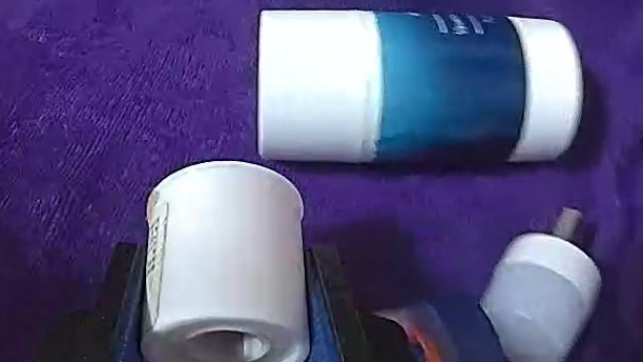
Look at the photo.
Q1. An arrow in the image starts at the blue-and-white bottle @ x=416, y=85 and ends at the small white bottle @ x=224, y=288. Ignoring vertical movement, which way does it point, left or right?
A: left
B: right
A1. A

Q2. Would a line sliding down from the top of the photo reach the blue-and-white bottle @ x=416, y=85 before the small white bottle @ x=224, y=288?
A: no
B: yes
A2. B

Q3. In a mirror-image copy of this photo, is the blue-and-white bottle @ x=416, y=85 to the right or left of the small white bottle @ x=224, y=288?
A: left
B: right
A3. A

